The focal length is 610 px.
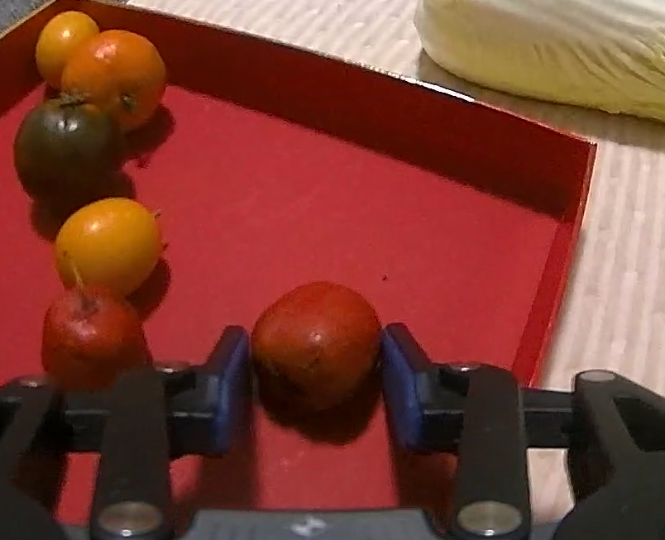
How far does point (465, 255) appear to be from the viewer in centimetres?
20.0

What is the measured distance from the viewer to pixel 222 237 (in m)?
0.204

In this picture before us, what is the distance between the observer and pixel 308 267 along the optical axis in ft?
0.646

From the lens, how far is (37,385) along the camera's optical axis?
0.285ft

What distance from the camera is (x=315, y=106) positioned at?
228 mm

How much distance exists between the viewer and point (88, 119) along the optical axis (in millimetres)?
189

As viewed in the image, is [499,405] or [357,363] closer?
[499,405]

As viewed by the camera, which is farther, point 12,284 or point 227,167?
point 227,167

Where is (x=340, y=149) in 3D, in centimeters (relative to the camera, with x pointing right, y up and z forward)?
(0.3, 4.5, 22.8)

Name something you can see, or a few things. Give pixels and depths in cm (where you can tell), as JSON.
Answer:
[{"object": "glossy red lacquered tray", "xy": [559, 213]}, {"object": "tapered napa cabbage", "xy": [625, 40], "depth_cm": 21.0}]

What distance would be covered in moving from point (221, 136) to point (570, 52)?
142 millimetres

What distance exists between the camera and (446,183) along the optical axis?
21.8cm

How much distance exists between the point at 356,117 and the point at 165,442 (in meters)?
0.169

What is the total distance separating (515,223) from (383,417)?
0.277ft

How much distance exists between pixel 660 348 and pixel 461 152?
0.097m

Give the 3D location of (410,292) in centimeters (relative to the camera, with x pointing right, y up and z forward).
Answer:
(2.4, -0.7, 19.1)

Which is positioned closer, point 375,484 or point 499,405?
point 499,405

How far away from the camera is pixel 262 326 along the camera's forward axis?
139mm
